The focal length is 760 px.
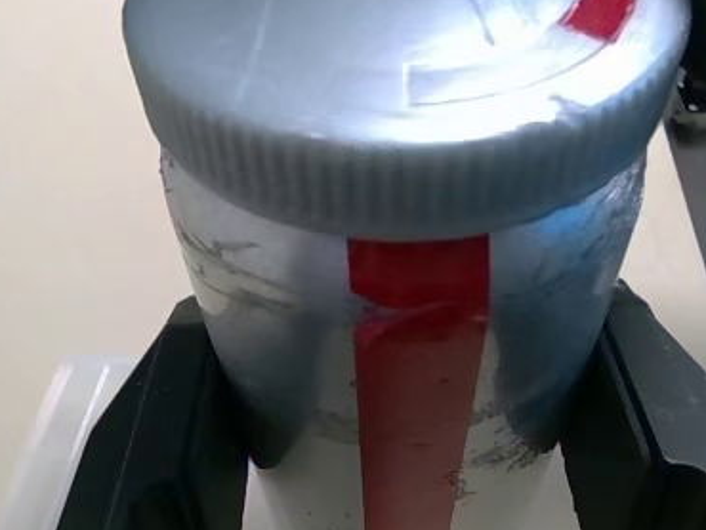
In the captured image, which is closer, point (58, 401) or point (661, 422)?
point (661, 422)

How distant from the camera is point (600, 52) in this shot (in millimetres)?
61

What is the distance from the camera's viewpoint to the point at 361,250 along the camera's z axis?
6.5 centimetres

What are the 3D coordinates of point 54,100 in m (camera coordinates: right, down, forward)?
(-0.178, -0.099, 0.447)

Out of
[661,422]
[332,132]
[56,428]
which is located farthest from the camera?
[56,428]

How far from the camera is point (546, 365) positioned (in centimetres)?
8.3

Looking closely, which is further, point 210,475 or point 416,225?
point 210,475

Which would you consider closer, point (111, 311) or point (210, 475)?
point (210, 475)

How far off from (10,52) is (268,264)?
48.5 centimetres

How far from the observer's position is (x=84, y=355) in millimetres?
317

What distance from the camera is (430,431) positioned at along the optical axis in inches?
3.33

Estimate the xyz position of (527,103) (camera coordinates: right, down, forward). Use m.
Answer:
(0.013, -0.012, 0.058)

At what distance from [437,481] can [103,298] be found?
0.900ft

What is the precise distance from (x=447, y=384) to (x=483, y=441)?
0.015 meters

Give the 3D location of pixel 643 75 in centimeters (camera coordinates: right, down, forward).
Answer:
(2.3, -1.5, 6.0)

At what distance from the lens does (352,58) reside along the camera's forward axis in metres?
0.062

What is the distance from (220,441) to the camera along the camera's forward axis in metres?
0.094

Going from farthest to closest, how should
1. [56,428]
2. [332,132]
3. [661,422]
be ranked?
[56,428]
[661,422]
[332,132]

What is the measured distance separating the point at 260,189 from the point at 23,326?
30.0 centimetres

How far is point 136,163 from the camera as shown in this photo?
40.6cm

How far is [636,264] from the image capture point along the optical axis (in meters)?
0.340

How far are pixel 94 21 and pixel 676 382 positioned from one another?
505mm

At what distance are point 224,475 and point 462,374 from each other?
0.115 ft
